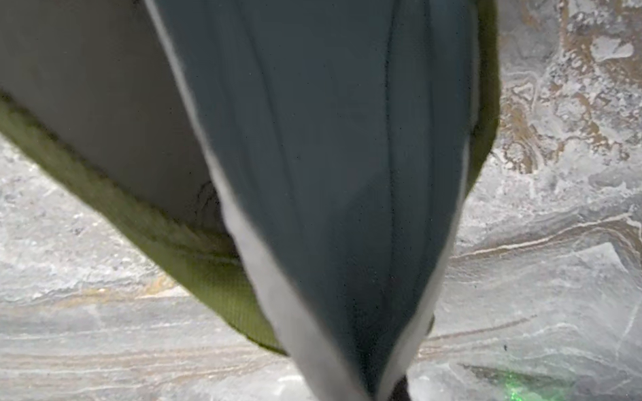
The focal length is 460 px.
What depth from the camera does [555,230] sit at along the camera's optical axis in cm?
18.7

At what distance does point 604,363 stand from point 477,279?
0.327ft

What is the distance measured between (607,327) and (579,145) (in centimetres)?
10.5

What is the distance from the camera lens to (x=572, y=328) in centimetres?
21.8

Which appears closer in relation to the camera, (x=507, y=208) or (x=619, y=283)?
(x=507, y=208)

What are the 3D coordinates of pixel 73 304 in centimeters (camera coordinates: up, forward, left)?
(-3.6, 19.3, 9.4)

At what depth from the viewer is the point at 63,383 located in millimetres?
216

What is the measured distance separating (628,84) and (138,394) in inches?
9.33

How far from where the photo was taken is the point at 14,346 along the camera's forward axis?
20.3 cm

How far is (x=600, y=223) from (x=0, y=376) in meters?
0.258

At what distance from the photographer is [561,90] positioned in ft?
0.505

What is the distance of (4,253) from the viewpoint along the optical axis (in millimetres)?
179

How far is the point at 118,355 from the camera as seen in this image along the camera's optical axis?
209 millimetres

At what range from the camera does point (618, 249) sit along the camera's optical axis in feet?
0.637

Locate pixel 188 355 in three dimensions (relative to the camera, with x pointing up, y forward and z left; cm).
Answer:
(-6.1, 21.2, 5.5)
